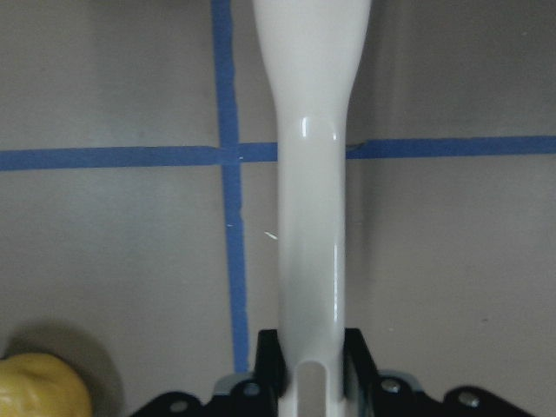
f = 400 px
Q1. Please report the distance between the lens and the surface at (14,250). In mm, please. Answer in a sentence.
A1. Seen from the camera, the surface at (14,250) lies at a depth of 210 millimetres.

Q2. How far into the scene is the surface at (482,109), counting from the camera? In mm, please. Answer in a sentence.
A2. Seen from the camera, the surface at (482,109) lies at a depth of 211 millimetres.

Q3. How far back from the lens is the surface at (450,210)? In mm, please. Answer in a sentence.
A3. Relative to the camera, the surface at (450,210) sits at a depth of 227 millimetres.

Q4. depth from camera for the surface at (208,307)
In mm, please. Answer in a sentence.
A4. The surface at (208,307) sits 231 millimetres from the camera.

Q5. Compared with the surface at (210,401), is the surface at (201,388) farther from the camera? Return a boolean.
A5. True

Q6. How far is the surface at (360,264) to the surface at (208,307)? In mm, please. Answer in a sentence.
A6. The vector from the surface at (360,264) to the surface at (208,307) has a length of 91 millimetres.

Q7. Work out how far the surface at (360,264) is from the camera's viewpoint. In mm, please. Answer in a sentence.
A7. In this image, the depth of the surface at (360,264) is roughly 232 millimetres.

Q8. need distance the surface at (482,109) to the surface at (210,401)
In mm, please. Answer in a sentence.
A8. In the real scene, the surface at (482,109) and the surface at (210,401) are separated by 191 millimetres, point to point.

